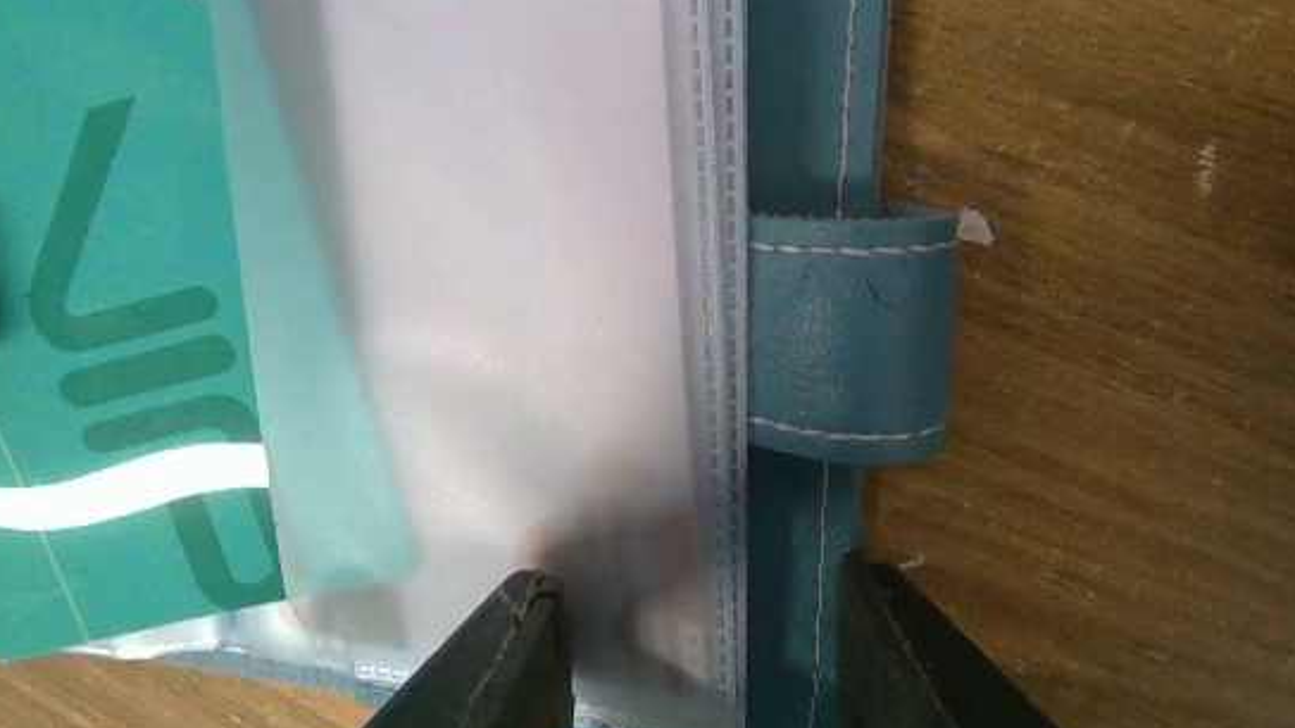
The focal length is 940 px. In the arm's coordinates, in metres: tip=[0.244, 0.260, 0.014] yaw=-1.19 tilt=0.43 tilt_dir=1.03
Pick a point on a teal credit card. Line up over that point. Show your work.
Teal credit card: at (103, 469)
Spot straight below the gripper: (705, 621)
Offset right in the image ≈ -0.064 m
Offset up in the image ≈ 0.015 m
Image right, in the arm's axes = (cos(yaw), sin(yaw)) = (cos(-1.19), sin(-1.19)) = (0.372, -0.928)
Image up, in the arm's axes = (-sin(yaw), cos(yaw)) = (0.928, 0.372)
Move = offset right × image right + offset up × image up = -0.064 × (0.372, -0.928) + 0.015 × (0.928, 0.372) = (-0.010, 0.065) m
Goal = tip + move = (0.244, 0.260) + (-0.010, 0.065) = (0.234, 0.325) m
Length of the move = √((-0.010)² + 0.065²) = 0.066 m
Lined up before moving (within 0.02 m)? 0.066 ≥ 0.02, so no
